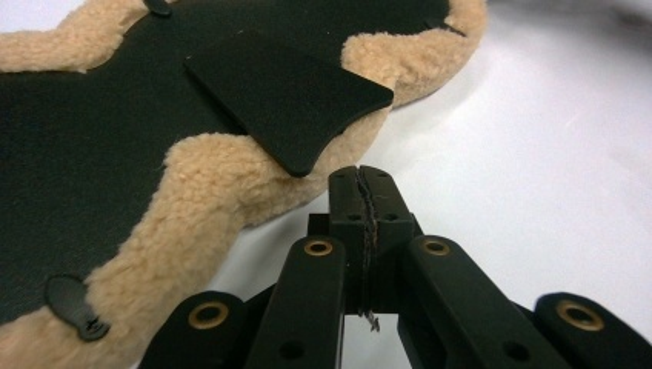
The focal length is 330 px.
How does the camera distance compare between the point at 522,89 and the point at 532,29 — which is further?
the point at 532,29

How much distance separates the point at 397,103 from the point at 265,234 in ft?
0.28

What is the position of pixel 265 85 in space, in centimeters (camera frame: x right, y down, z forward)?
(-2.2, -3.6, 12.1)

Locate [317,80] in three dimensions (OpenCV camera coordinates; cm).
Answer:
(-0.3, -3.9, 12.4)

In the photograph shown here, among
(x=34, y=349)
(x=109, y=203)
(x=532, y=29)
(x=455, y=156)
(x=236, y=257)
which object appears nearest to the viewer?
(x=34, y=349)

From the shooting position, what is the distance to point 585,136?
171mm

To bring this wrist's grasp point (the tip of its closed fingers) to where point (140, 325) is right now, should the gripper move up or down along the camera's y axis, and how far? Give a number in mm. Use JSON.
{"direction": "down", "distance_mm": 27}

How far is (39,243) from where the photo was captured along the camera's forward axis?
89 mm

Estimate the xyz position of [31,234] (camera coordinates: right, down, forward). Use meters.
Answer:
(-0.081, 0.014, 0.091)

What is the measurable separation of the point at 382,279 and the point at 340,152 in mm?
50

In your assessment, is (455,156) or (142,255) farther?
(455,156)

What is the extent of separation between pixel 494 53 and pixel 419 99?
0.07m

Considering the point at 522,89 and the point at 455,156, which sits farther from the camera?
the point at 522,89

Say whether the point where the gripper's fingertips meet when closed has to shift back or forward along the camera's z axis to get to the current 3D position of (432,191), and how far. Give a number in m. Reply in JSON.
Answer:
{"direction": "forward", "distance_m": 0.029}

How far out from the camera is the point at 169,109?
0.387 feet

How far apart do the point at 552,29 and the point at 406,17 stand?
0.13 m

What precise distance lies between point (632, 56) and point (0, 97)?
0.33 metres

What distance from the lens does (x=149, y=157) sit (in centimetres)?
10.7

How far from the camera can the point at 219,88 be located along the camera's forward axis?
0.391 ft

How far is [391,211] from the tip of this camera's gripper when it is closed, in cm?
3.3

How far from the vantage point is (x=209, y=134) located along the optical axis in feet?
0.38

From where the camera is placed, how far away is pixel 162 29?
0.459 ft

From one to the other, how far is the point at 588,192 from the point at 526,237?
0.147 feet

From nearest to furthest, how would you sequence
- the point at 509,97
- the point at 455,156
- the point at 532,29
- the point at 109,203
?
the point at 109,203 < the point at 455,156 < the point at 509,97 < the point at 532,29

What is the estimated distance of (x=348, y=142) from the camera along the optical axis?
0.12 metres

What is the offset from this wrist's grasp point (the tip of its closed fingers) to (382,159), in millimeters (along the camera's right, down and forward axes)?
(15, -19, 35)

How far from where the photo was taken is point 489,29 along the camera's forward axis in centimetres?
21.3
